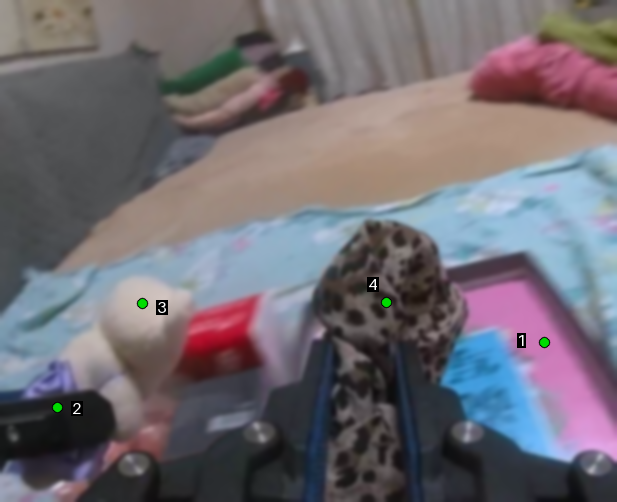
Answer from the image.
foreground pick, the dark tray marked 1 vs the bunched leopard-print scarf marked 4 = The bunched leopard-print scarf
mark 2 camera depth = 10.8 cm
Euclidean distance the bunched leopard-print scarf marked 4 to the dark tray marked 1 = 24.8 cm
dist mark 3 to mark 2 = 4.9 cm
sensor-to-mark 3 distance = 14.0 cm
